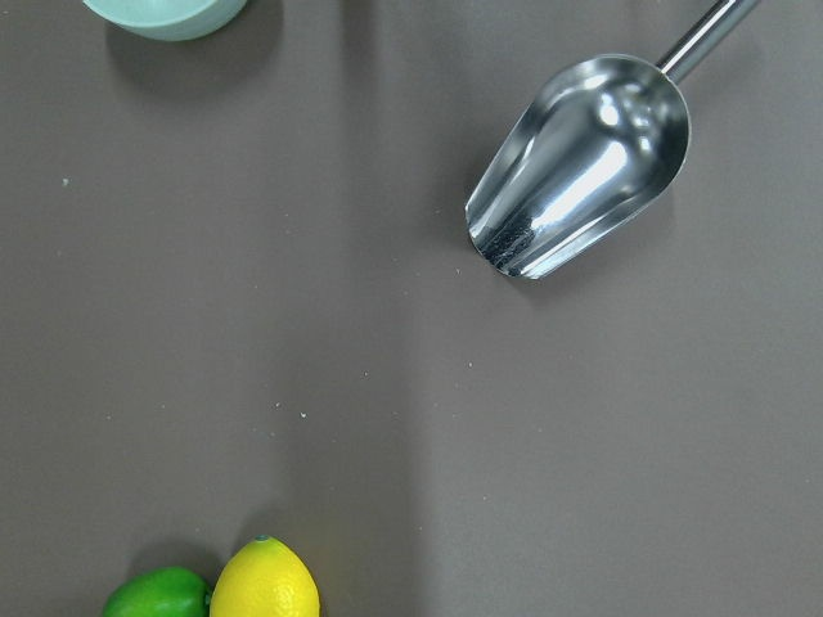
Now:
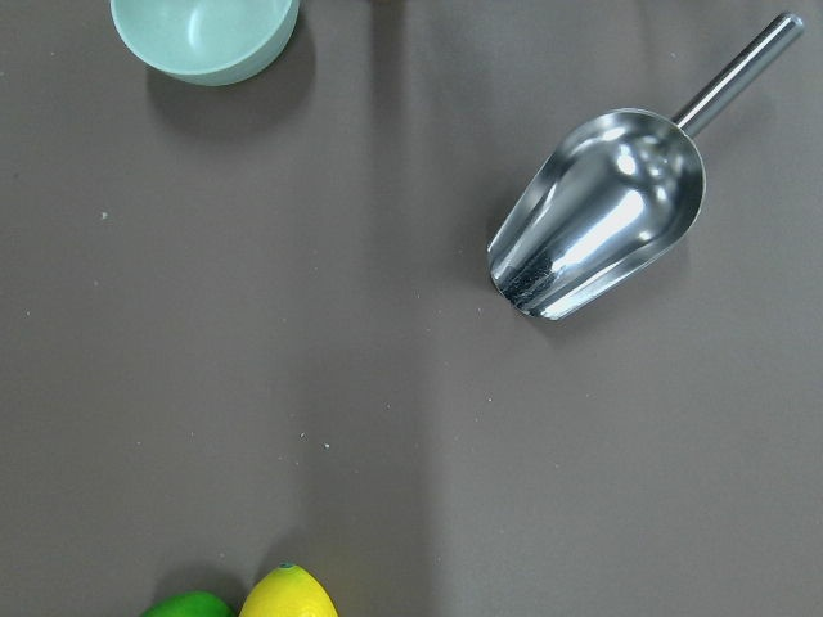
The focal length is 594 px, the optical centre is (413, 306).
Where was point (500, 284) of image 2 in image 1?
[479, 244]
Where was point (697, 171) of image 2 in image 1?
[682, 119]
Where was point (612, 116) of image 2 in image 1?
[593, 62]
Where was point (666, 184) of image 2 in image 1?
[651, 134]
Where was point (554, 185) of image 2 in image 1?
[533, 139]
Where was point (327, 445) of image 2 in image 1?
[303, 414]
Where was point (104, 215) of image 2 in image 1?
[66, 181]
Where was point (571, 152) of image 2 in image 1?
[550, 103]
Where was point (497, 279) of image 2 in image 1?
[475, 239]
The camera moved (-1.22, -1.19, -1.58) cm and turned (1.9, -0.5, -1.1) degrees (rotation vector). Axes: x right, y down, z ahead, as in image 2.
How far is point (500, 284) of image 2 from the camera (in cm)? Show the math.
Match in image 1: (479, 244)
Lens distortion: small
With the camera's turn undone = (479, 244) rotated by (-1.9, 0.5, 1.1) degrees = (485, 265)
Disparity in y = 265 - 284 = -19 px
Pixels from centre = 265 - 306 = -41 px
Depth = (focal length × move down - pixels from centre × move ahead) / disparity = (594 × (-1.19) - (-41) × (-1.58)) / (-19) = (-706.86 - 64.78) / (-19) = -771.64 / (-19) = 40.6 cm
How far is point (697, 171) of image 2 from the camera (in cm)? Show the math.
Match in image 1: (682, 119)
Lens distortion: small
With the camera's turn undone = (682, 119) rotated by (-1.9, 0.5, 1.1) degrees = (689, 145)
Disparity in y = 145 - 171 = -26 px
Pixels from centre = 145 - 306 = -161 px
Depth = (focal length × move down - pixels from centre × move ahead) / disparity = (594 × (-1.19) - (-161) × (-1.58)) / (-26) = (-706.86 - 254.38) / (-26) = -961.24 / (-26) = 37.0 cm
